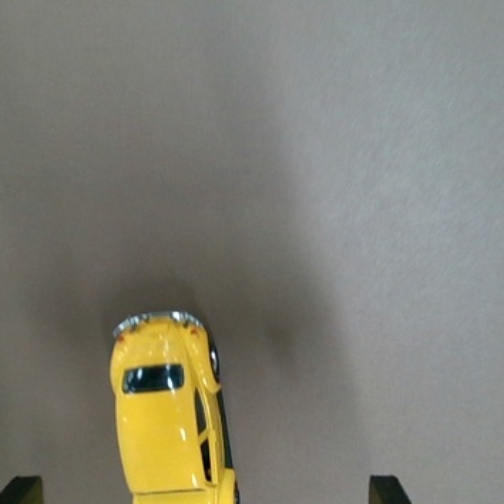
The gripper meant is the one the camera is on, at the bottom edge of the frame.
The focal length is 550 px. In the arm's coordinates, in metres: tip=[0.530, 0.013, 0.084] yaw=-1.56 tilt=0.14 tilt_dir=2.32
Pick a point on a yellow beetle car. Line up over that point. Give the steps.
Yellow beetle car: at (172, 429)
Where the gripper would land: (241, 375)
Gap right in the image: about -0.024 m
Gap up in the image: about -0.010 m
Image right, in the arm's axes = (cos(yaw), sin(yaw)) = (cos(-1.56), sin(-1.56)) = (0.011, -1.000)
Image up, in the arm's axes = (-sin(yaw), cos(yaw)) = (1.000, 0.011)
Move = gap right * image right + gap up * image up = -0.024 * (0.011, -1.000) + (-0.010) * (1.000, 0.011) = (-0.010, 0.024) m
New position = tip + move = (0.530, 0.013) + (-0.010, 0.024) = (0.520, 0.037) m
Distance to move = sqrt((-0.010)^2 + 0.024^2) = 0.026 m
Already lined up (within 0.02 m)? 0.026 >= 0.02, so no
